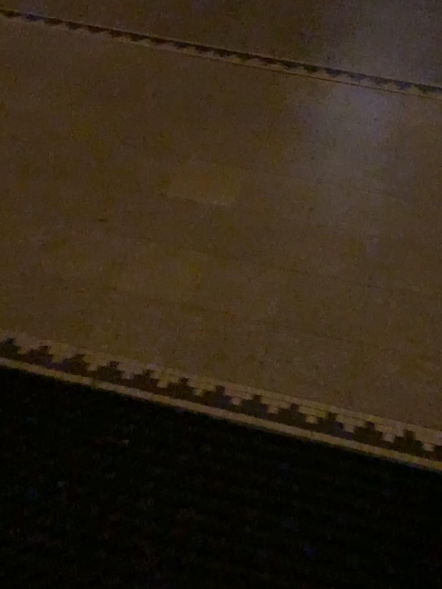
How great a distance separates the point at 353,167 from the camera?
233 centimetres

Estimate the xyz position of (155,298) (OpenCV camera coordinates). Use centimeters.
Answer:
(-16, 1, 188)

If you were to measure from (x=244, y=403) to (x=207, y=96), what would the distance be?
127 cm

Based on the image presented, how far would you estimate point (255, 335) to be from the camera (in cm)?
180

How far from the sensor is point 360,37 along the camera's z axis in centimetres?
297

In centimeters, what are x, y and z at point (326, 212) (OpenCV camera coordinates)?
(29, -22, 216)

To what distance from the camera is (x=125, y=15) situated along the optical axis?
300 cm

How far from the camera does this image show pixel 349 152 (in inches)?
94.1

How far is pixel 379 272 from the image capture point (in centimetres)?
199

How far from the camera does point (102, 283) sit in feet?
6.26

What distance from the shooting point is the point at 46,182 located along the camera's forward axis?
2192 mm

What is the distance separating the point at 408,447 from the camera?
1590mm

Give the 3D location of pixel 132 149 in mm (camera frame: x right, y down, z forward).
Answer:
(-258, -425, 2333)
